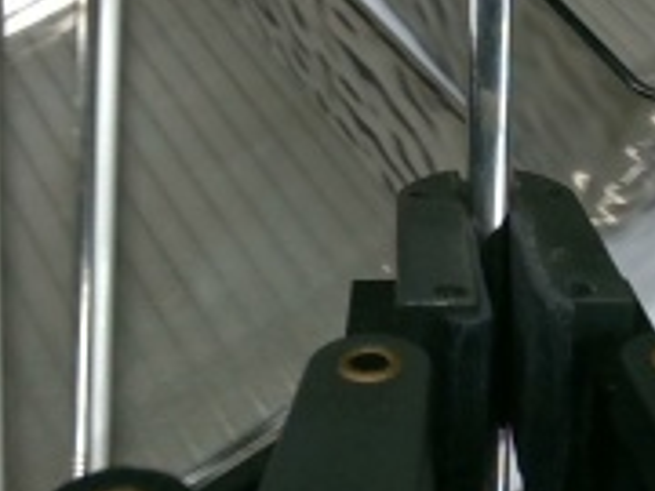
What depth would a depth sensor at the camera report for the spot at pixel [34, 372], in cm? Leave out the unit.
23.8
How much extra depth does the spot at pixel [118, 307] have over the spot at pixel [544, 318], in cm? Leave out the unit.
16.8
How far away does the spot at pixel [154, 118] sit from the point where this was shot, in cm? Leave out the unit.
27.3
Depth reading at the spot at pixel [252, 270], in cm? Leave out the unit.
24.6
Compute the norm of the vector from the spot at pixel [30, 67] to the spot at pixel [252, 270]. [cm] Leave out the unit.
11.6
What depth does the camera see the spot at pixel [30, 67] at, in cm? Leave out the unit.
28.7
